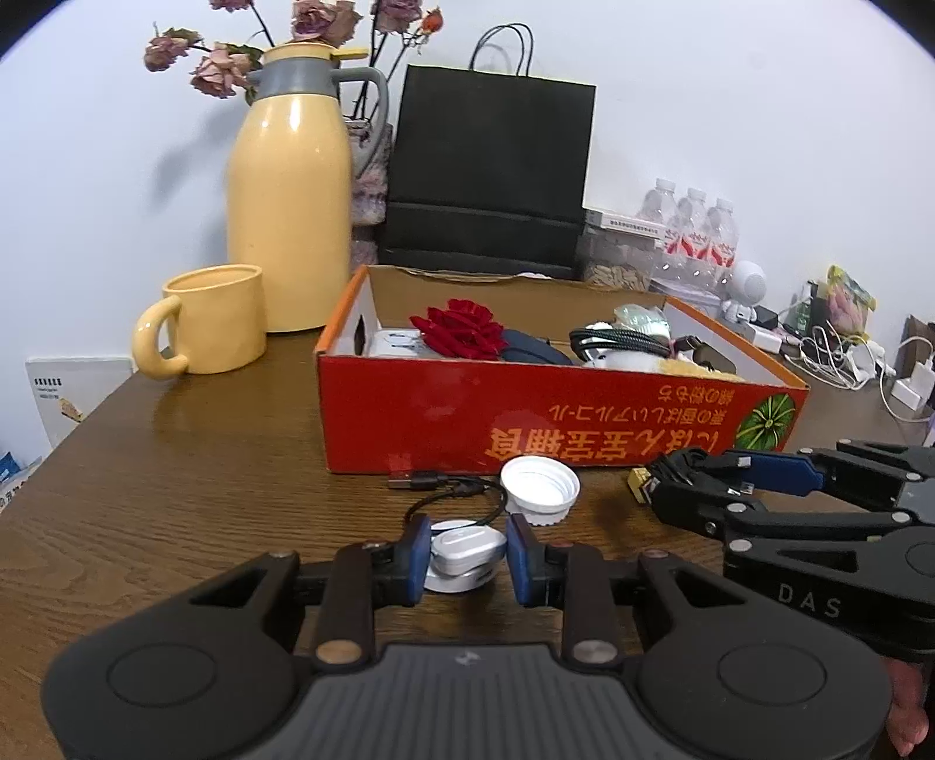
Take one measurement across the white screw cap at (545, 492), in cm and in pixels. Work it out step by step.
True span ≈ 4.1 cm
Opposite edges: (501, 468), (571, 507)
Apparent span = √((571 − 501)² + (507 − 468)²) = 80 px
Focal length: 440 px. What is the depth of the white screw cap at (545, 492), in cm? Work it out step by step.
Depth = focal length × true span / apparent span = 440 × 4.1 / 80 = 22.5 cm
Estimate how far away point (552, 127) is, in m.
0.46
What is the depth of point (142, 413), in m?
0.26
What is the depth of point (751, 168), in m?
0.56
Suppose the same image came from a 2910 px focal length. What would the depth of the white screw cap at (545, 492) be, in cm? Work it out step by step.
Depth = focal length × true span / apparent span = 2910 × 4.1 / 80 = 149.1 cm
